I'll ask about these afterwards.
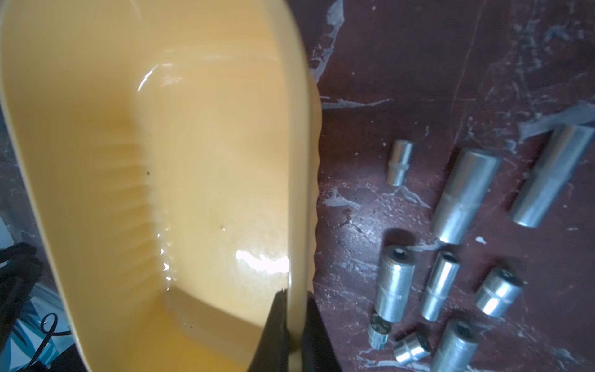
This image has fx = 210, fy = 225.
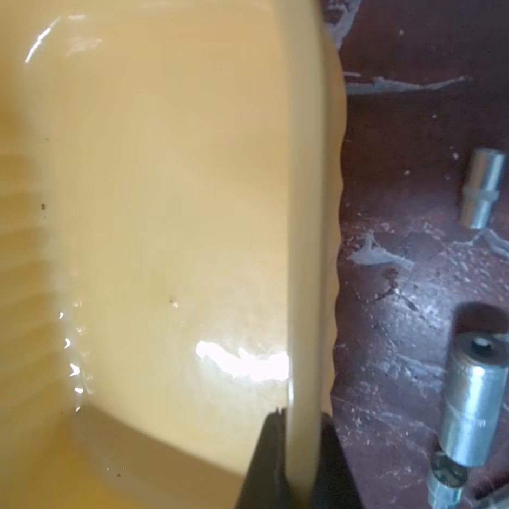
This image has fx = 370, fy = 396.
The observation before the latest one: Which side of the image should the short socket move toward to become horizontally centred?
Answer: left
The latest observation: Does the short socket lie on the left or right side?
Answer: right
